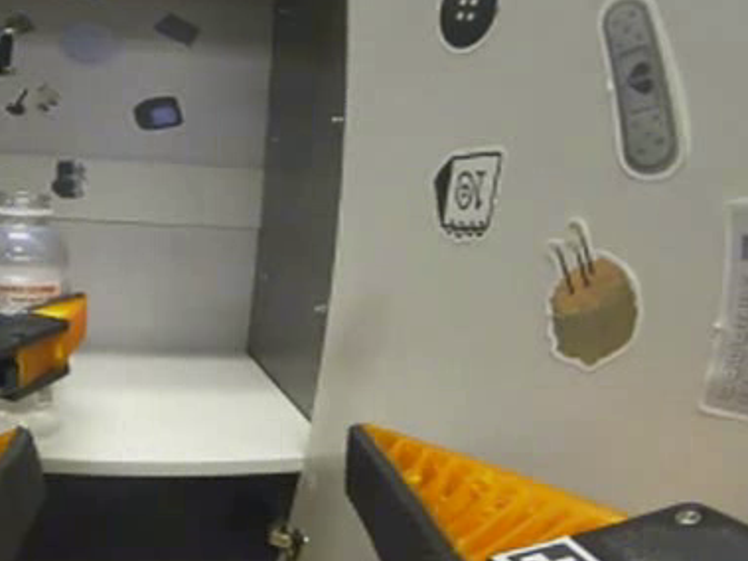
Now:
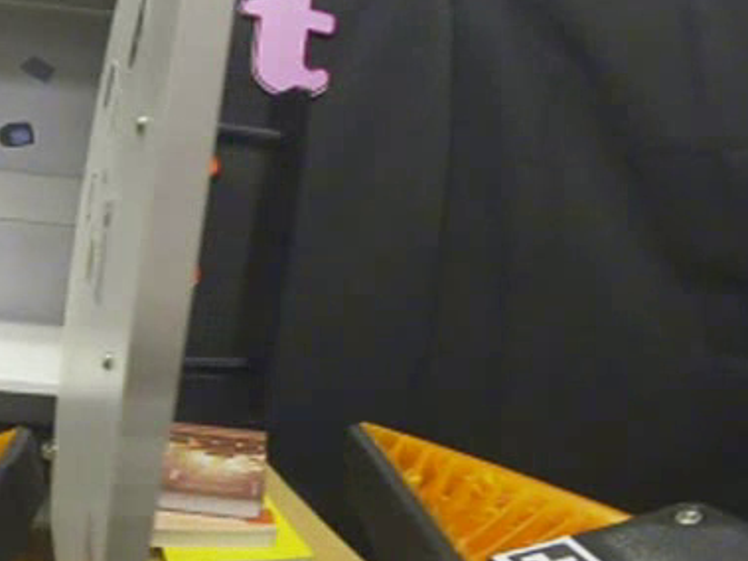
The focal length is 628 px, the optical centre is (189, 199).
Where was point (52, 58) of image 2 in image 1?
[193, 15]
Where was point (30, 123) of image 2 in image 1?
[175, 98]
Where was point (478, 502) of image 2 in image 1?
on the gripper
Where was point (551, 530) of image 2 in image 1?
on the gripper
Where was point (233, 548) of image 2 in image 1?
out of view
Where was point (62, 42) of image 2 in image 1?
out of view
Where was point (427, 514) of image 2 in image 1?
on the gripper
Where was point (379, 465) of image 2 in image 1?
on the gripper
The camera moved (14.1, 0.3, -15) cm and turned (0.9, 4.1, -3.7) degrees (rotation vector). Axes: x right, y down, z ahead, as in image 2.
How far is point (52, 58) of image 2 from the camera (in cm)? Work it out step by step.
In image 1: (193, 15)
Lens distortion: too large to triangulate
Depth by eye ≈ 73.7 cm
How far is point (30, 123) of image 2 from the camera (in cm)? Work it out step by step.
In image 1: (175, 98)
Lens distortion: too large to triangulate
Depth by eye ≈ 72.7 cm
